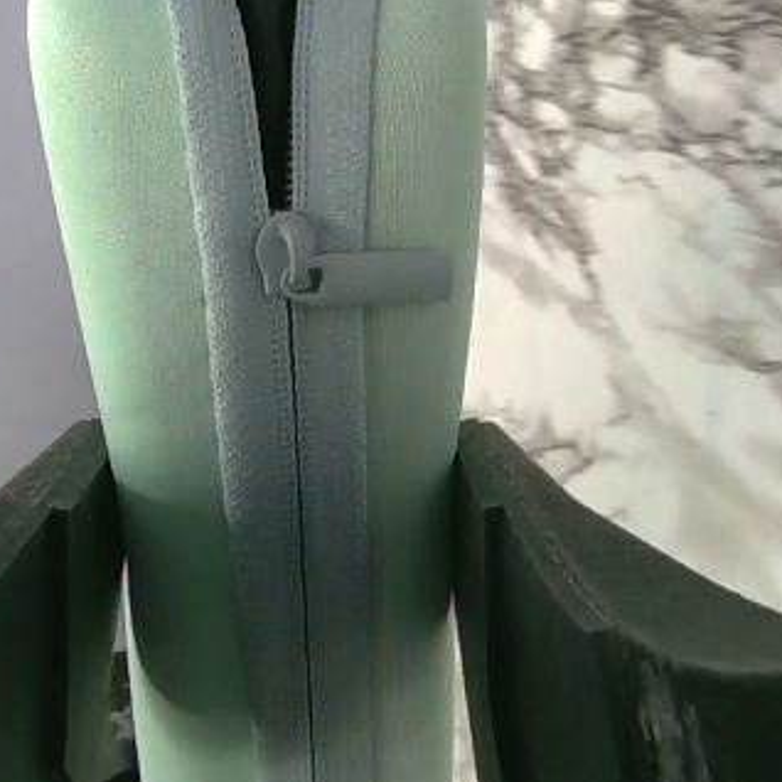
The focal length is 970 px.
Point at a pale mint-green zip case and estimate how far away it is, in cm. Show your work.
Position in the image: (274, 345)
Endpoints: (94, 381), (461, 381)
Size in the image = 461 - 94 = 367 px
Real size: about 4.3 cm
Distance = focal length * real size / size in the image = 970 * 4.3 / 367 = 11.4 cm
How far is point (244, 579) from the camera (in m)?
0.112
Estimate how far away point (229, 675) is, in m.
0.117
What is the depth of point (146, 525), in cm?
11.6
